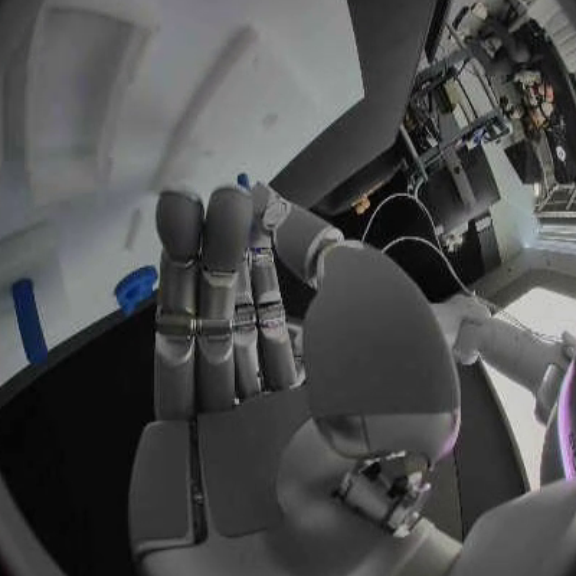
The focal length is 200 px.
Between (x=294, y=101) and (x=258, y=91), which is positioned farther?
(x=294, y=101)

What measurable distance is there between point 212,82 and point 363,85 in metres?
0.162

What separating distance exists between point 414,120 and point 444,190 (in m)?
0.371

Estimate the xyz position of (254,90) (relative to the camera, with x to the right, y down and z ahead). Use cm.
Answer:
(-2.1, -9.4, 9.0)

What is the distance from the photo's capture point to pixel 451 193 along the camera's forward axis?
2.573ft

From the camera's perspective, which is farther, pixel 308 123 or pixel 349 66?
pixel 308 123

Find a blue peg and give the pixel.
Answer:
(29, 318)

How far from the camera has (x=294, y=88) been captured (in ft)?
0.347

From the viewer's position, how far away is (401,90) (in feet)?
0.579

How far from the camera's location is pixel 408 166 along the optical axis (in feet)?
3.497

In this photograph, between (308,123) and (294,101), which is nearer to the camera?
(294,101)

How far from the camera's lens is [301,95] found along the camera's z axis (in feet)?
0.382

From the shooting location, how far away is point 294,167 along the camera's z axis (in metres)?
0.259

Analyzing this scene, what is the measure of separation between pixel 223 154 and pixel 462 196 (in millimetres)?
1207

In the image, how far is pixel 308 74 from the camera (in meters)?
0.099

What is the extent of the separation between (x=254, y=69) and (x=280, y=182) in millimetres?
202

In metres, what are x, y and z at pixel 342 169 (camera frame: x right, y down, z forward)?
(0.130, -0.229, 0.416)

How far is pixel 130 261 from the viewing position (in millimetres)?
163
